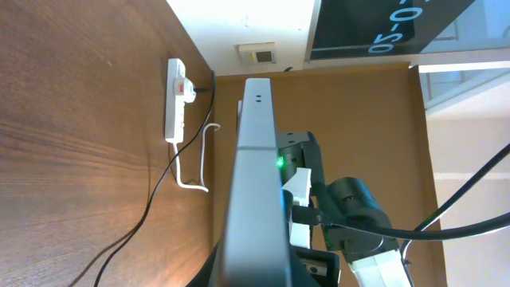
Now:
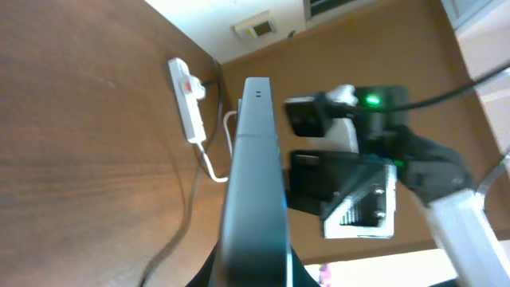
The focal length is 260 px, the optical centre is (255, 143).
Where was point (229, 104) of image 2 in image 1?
[213, 116]
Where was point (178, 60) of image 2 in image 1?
[178, 60]
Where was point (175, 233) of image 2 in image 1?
[127, 226]
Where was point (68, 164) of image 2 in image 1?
[44, 127]
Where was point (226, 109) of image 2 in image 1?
[210, 120]
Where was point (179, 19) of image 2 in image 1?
[190, 24]
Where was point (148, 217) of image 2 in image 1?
[105, 203]
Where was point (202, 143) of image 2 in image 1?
[178, 144]
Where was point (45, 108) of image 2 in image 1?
[39, 66]
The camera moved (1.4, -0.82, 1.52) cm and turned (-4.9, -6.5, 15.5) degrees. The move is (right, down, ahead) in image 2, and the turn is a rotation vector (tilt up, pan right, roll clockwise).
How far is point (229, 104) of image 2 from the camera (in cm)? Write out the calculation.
Match in image 1: (213, 116)
Lens distortion: small
Without the rotation = (213, 116) rotated by (4.9, 6.5, -15.5) degrees = (234, 102)
Disparity in x = 234 - 229 = 5 px, too small to triangulate
Depth: about 102.0 cm
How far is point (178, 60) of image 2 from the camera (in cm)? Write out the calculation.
Match in image 1: (178, 60)
Lens distortion: small
Without the rotation = (178, 60) rotated by (4.9, 6.5, -15.5) degrees = (185, 58)
Disparity in x = 185 - 178 = 7 px, too small to triangulate
Depth: about 62.2 cm
